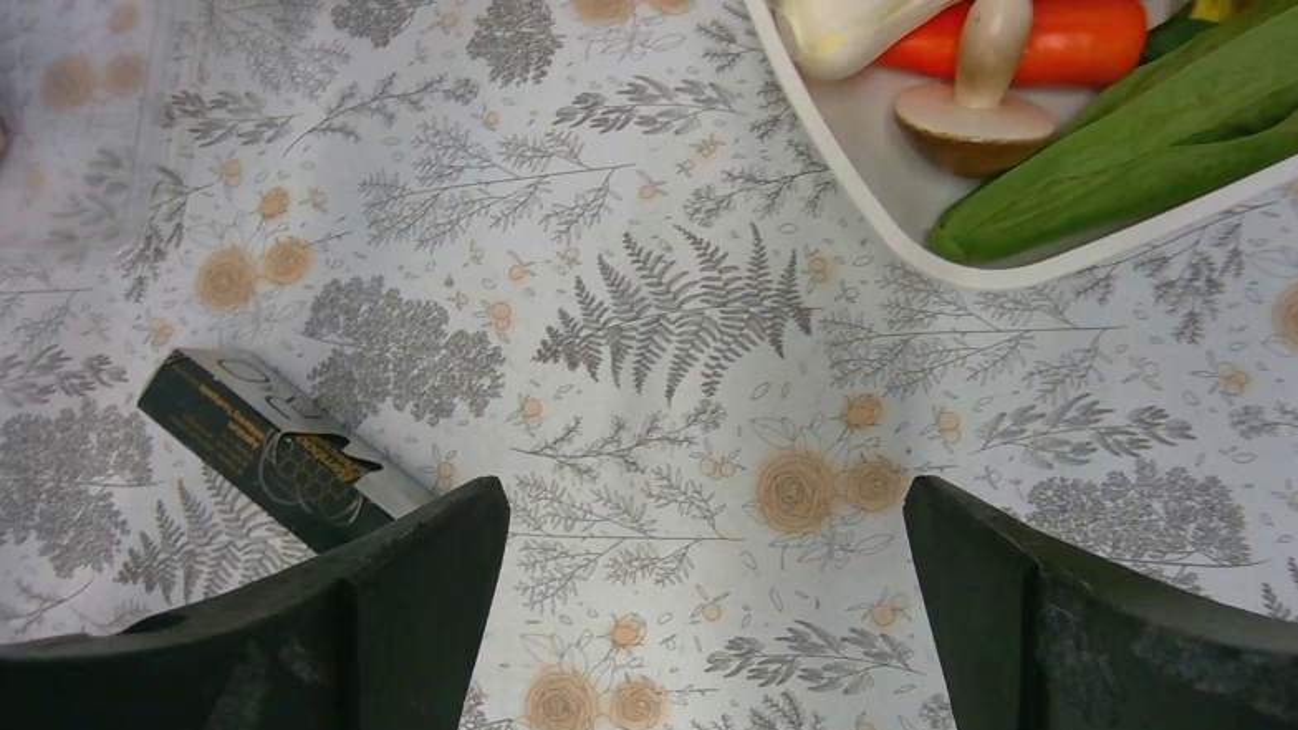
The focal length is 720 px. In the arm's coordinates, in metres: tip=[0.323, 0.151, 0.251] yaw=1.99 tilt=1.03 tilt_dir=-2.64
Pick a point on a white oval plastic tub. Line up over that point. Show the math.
White oval plastic tub: at (899, 189)
Going straight down, the gripper lands at: (772, 506)
Offset right in the picture ≈ 0.073 m
Offset up in the picture ≈ 0.170 m
Picture right, in the arm's axes = (cos(yaw), sin(yaw)) = (cos(1.99), sin(1.99)) = (-0.407, 0.913)
Picture up, in the arm's axes = (-sin(yaw), cos(yaw)) = (-0.913, -0.407)
Move = offset right * picture right + offset up * picture up = 0.073 * (-0.407, 0.913) + 0.170 * (-0.913, -0.407) = (-0.185, -0.003) m
Target = tip + move = (0.323, 0.151) + (-0.185, -0.003) = (0.138, 0.148) m
Distance to move = sqrt((-0.185)^2 + (-0.003)^2) = 0.185 m
Lined up already (within 0.02 m)? 0.185 >= 0.02, so no
